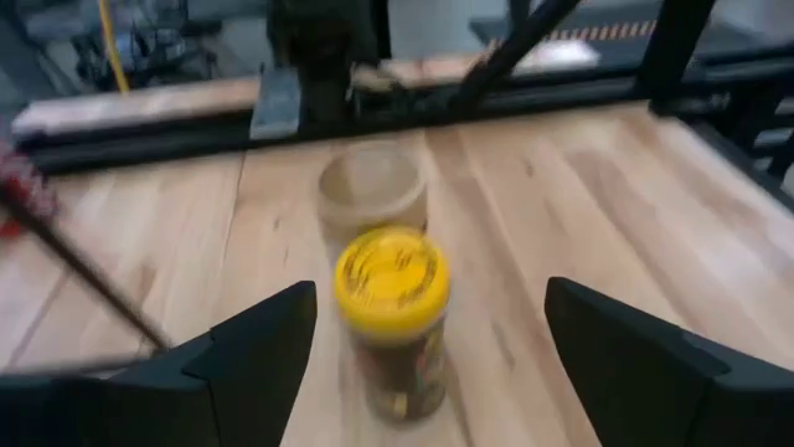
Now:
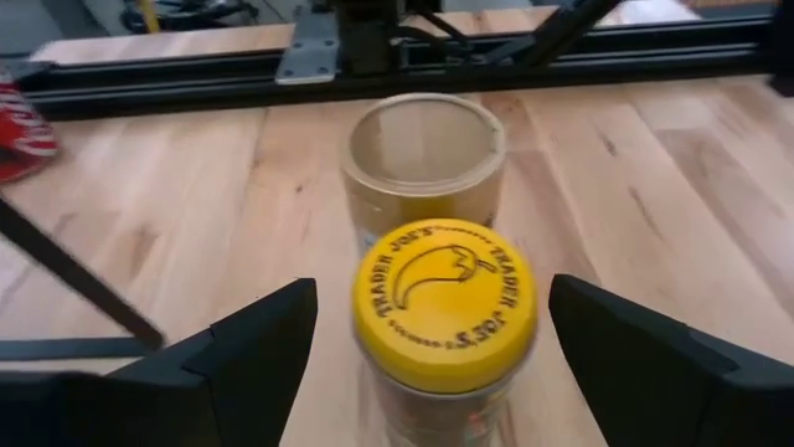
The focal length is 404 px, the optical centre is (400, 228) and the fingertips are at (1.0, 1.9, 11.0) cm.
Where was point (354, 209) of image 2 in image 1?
[324, 231]
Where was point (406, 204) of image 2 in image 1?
[360, 223]
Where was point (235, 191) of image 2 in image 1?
[221, 228]
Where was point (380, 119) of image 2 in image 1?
[338, 166]
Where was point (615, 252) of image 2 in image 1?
[533, 251]
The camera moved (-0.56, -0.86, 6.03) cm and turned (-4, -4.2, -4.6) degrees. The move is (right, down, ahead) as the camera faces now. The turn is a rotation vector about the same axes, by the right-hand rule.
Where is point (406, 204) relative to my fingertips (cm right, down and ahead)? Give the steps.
Match in image 1: (360, 223)
Lens distortion: small
Without the rotation = (360, 223) rotated by (4, 4.2, 4.6) degrees = (391, 193)
Shift in x = 391 - 406 = -15 px
Pixels from centre = 391 - 400 = -9 px
Depth = (focal length * move right - pixels from centre * move ahead) / shift = (404 * (-0.56) - (-9) * 6.03) / (-15) = (-226.24 - (-54.27)) / (-15) = -171.97 / (-15) = 11.5 cm
Right of the camera = (x - centre x) * depth / focal length = (406 - 400) * 11.5 / 404 = 0.2 cm
Down from the camera = (y - centre y) * depth / focal length = (204 - 228) * 11.5 / 404 = -0.7 cm
From the fingertips = (right, down, depth) - fingertips = (0.2, -0.7, 11.5) - (1.0, 1.9, 11.0) = (-0.8, -2.6, 0.5) cm
Is that point where the fingertips would close? no
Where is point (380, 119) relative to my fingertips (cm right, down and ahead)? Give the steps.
Match in image 1: (338, 166)
Lens distortion: small
Without the rotation = (338, 166) rotated by (4, 4.2, 4.6) degrees = (374, 134)
Shift in y = 134 - 119 = 15 px
Pixels from centre = 134 - 228 = -94 px
Depth = (focal length * move down - pixels from centre * move ahead) / shift = (404 * (-0.86) - (-94) * 6.03) / 15 = (-347.44 - (-566.82)) / 15 = 219.38 / 15 = 14.6 cm
Right of the camera = (x - centre x) * depth / focal length = (380 - 400) * 14.6 / 404 = -0.7 cm
Down from the camera = (y - centre y) * depth / focal length = (119 - 228) * 14.6 / 404 = -3.9 cm
From the fingertips = (right, down, depth) - fingertips = (-0.7, -3.9, 14.6) - (1.0, 1.9, 11.0) = (-1.7, -5.8, 3.6) cm
Is that point where the fingertips would close? no
